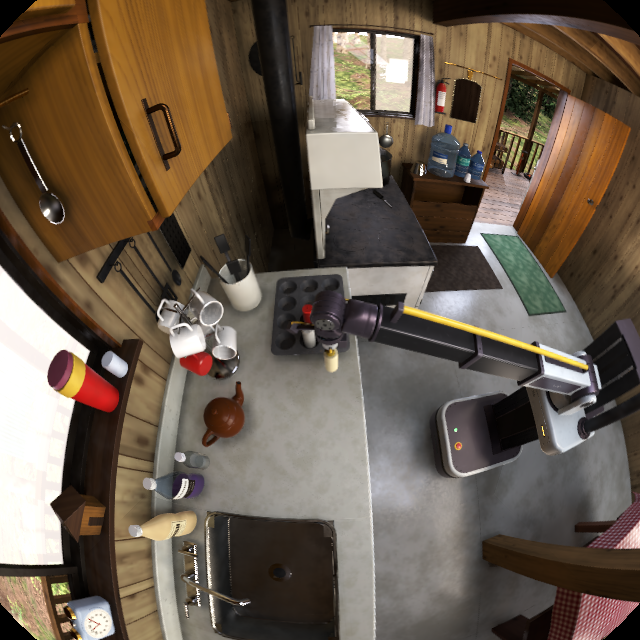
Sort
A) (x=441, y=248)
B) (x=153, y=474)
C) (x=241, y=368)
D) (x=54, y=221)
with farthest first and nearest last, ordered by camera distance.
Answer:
(x=441, y=248) > (x=241, y=368) > (x=153, y=474) > (x=54, y=221)

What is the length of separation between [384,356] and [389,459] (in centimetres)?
73.4

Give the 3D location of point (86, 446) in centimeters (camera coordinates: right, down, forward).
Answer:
(-55.2, 29.9, 37.7)

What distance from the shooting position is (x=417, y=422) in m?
1.529

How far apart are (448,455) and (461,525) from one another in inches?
23.02

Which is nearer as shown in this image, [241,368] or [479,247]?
[241,368]

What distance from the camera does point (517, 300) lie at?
202.1 centimetres

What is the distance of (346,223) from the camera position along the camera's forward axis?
56.62 inches

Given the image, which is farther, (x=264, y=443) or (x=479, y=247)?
(x=479, y=247)

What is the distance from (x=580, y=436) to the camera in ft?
1.713

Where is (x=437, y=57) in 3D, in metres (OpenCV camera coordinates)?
(0.966, -2.157, 1.155)

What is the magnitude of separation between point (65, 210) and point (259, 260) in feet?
6.155

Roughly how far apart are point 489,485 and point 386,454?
0.792 meters

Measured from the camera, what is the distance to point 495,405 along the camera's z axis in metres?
1.249

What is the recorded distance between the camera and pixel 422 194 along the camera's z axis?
234.3cm

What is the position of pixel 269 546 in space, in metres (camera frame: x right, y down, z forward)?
(-0.172, 0.771, 0.626)

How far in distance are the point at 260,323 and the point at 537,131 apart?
14158 millimetres

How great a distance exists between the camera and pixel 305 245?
255.8cm

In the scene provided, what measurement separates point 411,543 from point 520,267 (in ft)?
9.365

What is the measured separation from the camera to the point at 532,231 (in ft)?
7.569

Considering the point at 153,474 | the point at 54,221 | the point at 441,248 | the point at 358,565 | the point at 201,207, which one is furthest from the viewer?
the point at 441,248

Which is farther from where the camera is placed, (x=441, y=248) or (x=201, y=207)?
(x=441, y=248)

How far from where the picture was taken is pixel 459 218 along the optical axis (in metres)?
2.219
